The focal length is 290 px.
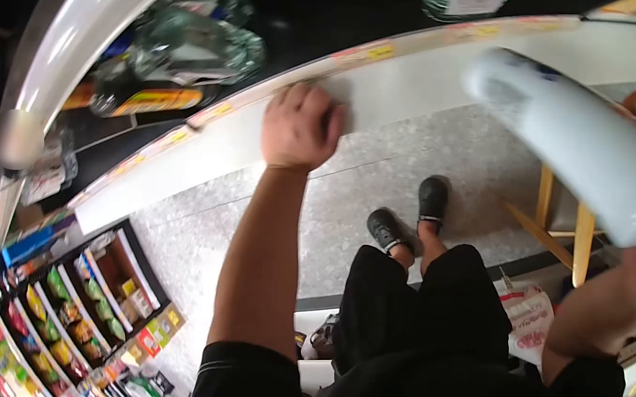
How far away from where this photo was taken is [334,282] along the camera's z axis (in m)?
1.426

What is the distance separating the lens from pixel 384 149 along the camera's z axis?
111.9cm

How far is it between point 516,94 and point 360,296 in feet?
1.853

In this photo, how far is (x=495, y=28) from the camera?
0.815 feet

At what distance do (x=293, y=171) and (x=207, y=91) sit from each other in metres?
0.176

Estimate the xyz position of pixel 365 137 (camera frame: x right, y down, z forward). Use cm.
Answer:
(18.9, -25.1, 114.4)

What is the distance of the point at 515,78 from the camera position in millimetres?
156

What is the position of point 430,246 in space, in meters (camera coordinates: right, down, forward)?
(0.412, 0.179, 0.998)

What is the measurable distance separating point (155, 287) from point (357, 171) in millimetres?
1598

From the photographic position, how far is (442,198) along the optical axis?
1.083 metres

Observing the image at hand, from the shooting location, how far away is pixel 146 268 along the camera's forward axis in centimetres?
172.1

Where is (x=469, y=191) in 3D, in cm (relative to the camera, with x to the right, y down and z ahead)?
(63.0, -3.2, 108.8)

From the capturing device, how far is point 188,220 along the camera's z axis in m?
1.544

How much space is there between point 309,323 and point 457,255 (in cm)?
87.8

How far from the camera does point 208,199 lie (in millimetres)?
1451

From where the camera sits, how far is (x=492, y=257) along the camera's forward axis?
113.3cm

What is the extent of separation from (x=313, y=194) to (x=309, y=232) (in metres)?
0.193
